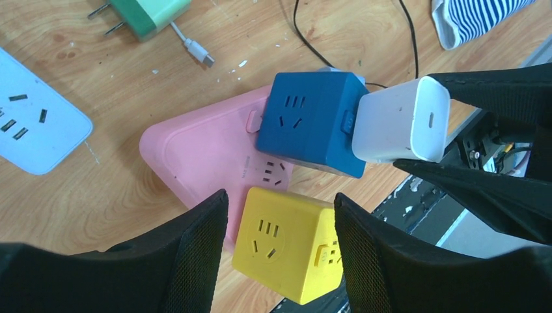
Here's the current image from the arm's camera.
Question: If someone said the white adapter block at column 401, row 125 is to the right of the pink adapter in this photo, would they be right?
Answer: yes

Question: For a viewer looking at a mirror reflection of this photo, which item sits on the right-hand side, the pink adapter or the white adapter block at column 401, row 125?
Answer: the pink adapter

